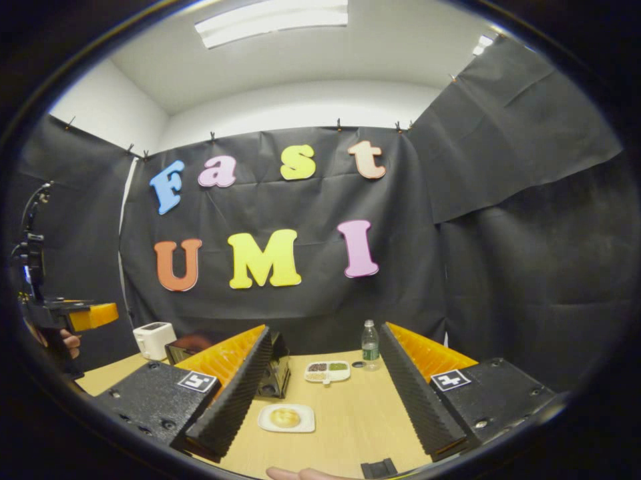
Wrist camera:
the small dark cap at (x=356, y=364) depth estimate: 0.669 metres.
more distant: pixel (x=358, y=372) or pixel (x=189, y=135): Pixel (x=189, y=135).
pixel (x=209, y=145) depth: 1.148 metres.
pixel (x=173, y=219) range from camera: 1.030 metres.
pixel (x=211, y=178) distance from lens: 1.081 metres.
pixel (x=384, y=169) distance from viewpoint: 1.137 metres.
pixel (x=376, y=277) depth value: 1.006 metres.
